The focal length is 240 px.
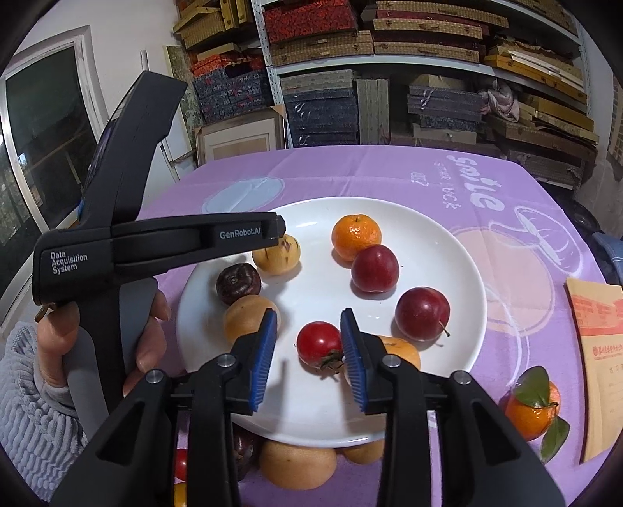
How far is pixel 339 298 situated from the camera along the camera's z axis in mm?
207

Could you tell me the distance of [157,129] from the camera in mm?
81

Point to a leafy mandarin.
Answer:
[533, 409]

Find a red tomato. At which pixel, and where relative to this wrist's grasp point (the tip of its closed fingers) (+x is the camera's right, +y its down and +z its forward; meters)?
(320, 344), offset (0.007, 0.018, 0.013)

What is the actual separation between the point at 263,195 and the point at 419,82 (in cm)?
112.7

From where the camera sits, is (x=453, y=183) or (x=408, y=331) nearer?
(x=408, y=331)

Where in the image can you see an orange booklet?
(600, 351)

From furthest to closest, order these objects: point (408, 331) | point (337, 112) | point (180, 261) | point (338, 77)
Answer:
point (337, 112) > point (338, 77) > point (408, 331) > point (180, 261)

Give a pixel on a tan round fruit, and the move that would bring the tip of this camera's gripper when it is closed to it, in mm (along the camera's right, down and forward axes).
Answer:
(247, 317), offset (-44, 7, 35)

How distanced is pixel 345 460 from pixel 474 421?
0.12 metres

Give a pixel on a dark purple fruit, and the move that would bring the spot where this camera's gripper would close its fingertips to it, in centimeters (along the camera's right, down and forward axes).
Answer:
(238, 282), offset (-6.1, -1.4, 7.3)

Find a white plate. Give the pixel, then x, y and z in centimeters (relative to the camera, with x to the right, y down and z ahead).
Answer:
(447, 241), at (13.5, -1.5, 20.2)

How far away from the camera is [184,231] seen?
0.09 meters

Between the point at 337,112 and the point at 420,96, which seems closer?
the point at 420,96

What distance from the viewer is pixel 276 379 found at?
154 millimetres

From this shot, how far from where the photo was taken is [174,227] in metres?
0.08

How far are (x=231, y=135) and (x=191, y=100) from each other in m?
0.50

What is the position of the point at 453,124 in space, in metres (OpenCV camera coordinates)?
(0.741, -0.669, 0.907)

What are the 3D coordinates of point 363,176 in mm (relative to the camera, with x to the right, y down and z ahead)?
(102, -148, 410)

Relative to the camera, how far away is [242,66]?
4.002 feet

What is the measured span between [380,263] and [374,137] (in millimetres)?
1214

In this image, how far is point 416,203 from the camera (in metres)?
0.32

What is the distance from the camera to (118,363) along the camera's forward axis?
0.08m
